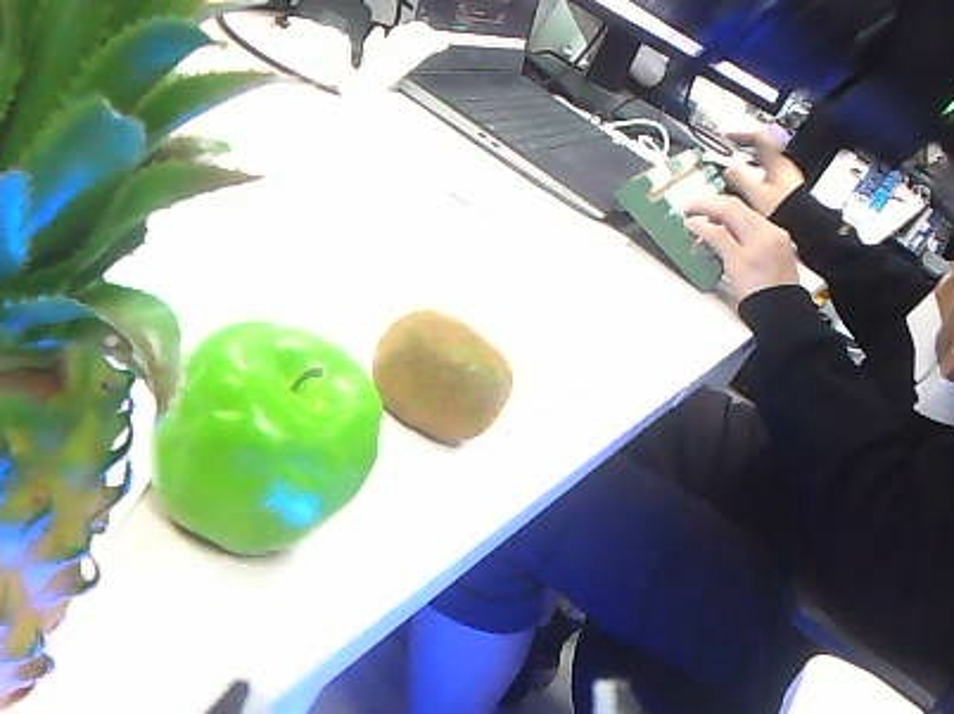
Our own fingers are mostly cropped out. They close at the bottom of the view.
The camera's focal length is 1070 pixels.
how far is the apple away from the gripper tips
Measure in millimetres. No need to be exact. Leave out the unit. 275
